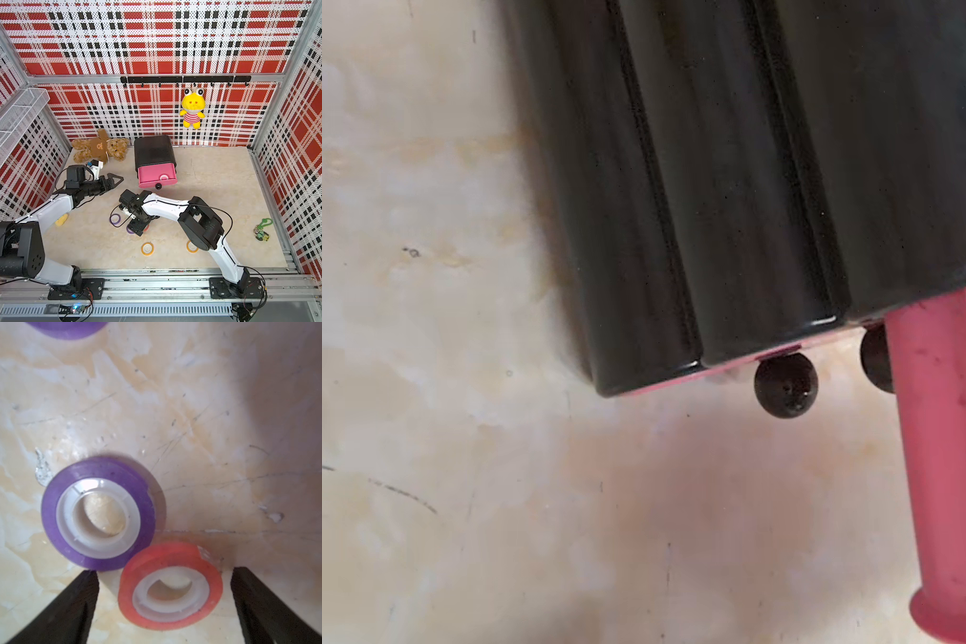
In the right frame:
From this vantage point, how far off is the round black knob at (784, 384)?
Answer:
29.1 cm.
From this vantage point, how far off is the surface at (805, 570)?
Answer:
31.9 cm.
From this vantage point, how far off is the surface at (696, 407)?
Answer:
29.9 cm.
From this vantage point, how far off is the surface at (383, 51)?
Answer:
24.7 cm.
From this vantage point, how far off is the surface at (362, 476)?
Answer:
20.7 cm.
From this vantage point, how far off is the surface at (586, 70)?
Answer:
23.8 cm.
